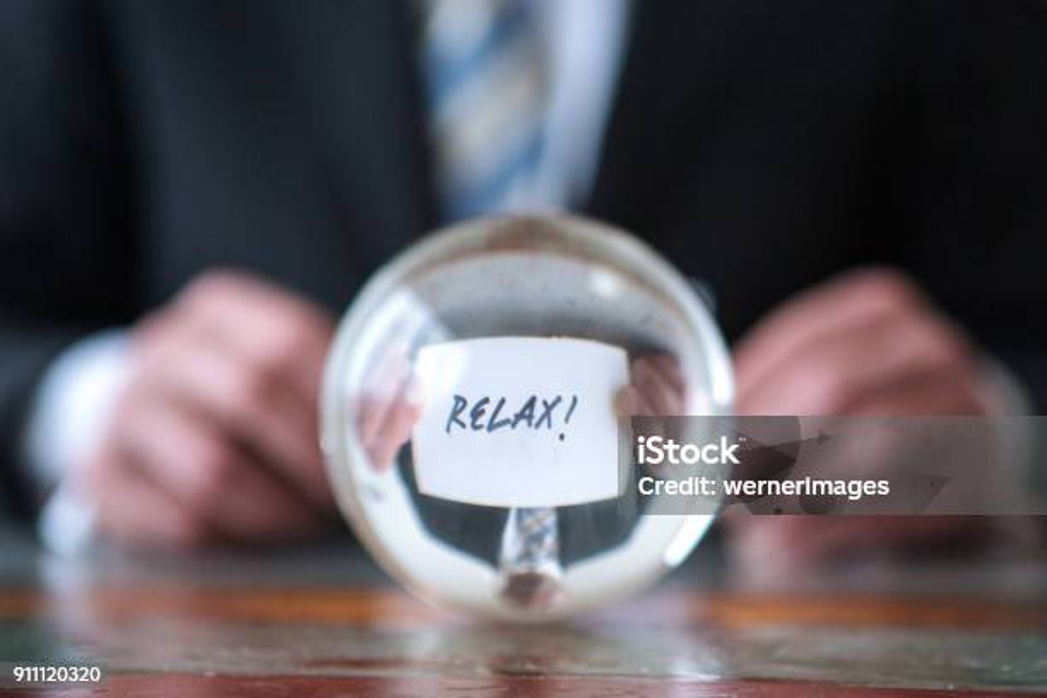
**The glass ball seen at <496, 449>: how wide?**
Close to 8.0 cm.

